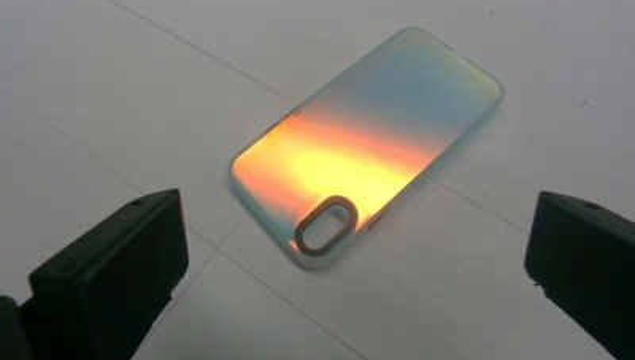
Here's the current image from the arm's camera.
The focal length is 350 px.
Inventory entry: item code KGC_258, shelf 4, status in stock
Using depth, how far is the spot at x=156, y=273 from the iridescent phone case located at x=361, y=149 in cm?
Around 13.4 centimetres

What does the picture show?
The picture shows a phone case with a rainbow-like sheen on a whitish surface, between two black gripper jaws.

Which is the more distant of the spot at x=631, y=322 and the spot at x=156, y=172?
The spot at x=156, y=172

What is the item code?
The item code is KGC_258.

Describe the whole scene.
A shiny, iridescent phone case lies on a pale surface marked with thin, straight lines. Its lower part glows yellow and orange, while the rest looks bluish-grey. Two dark gripper jaws reach in from the left and right edges.

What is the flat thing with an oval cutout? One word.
Case

Estimate depth: the iridescent phone case located at x=361, y=149. (in cm)
Around 19.1 centimetres

